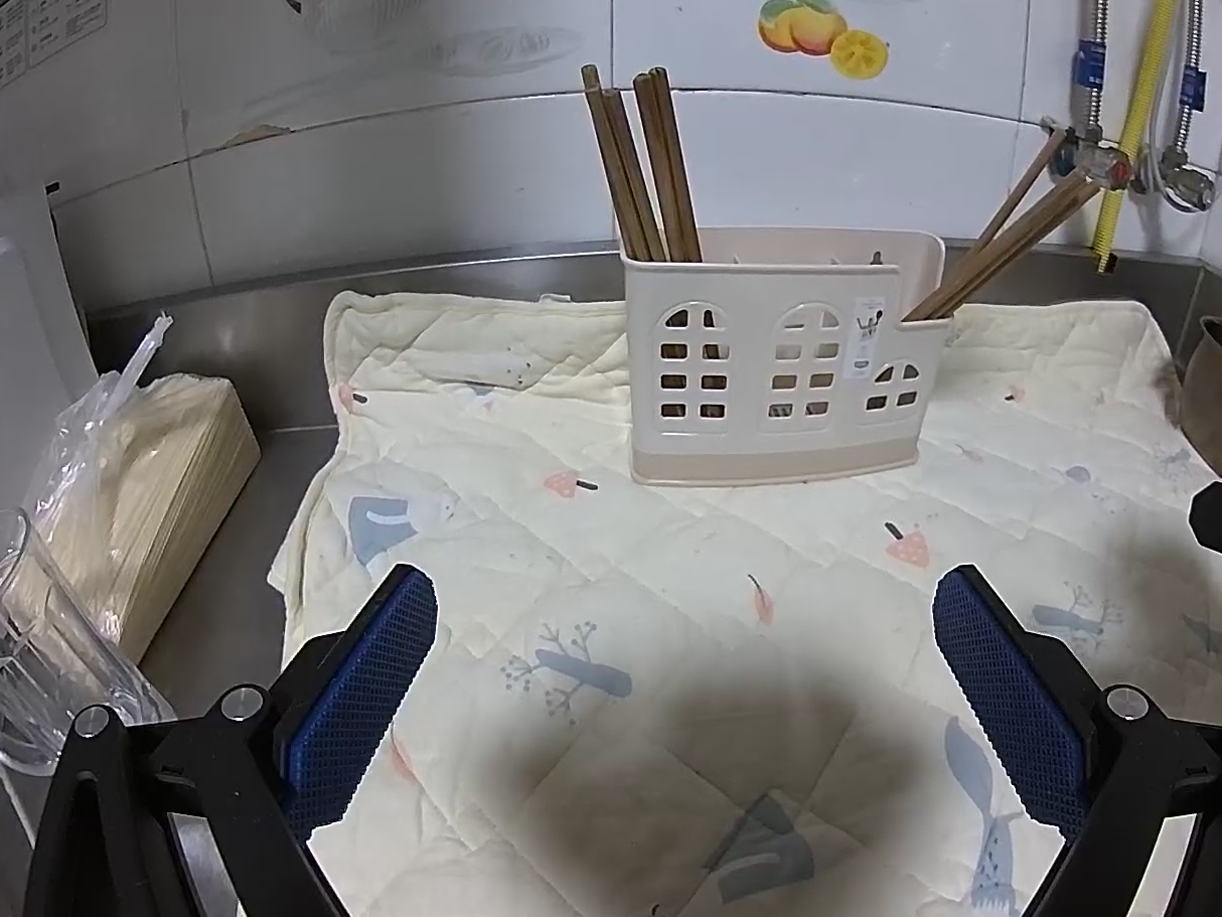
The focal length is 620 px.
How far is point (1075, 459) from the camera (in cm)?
39.7
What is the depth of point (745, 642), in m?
0.277
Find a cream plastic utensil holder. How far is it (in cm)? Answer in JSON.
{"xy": [776, 360], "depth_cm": 33.5}
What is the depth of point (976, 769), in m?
0.208
